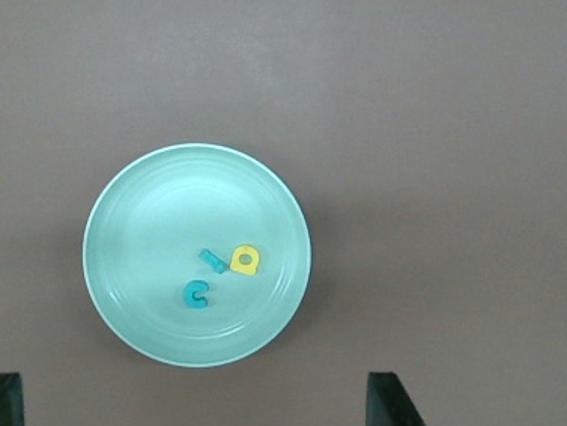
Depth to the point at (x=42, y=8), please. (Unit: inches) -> 19.0 inches
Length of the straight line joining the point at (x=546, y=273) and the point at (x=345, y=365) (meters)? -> 0.205 meters
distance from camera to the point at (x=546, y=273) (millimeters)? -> 566 millimeters
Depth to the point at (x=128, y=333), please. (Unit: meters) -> 0.513 meters
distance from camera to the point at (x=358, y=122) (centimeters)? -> 52.7 centimeters
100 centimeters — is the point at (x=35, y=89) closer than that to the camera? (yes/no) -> Yes
